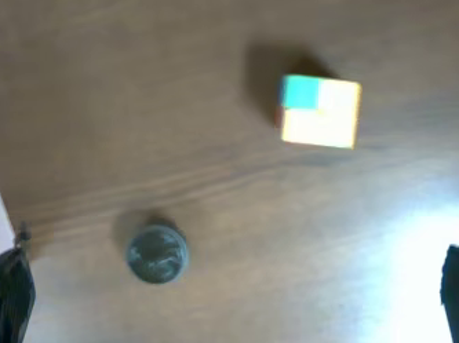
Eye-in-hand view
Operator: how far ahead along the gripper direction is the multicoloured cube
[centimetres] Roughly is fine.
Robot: 24
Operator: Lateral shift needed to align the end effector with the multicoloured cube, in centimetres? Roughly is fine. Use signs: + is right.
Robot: 7
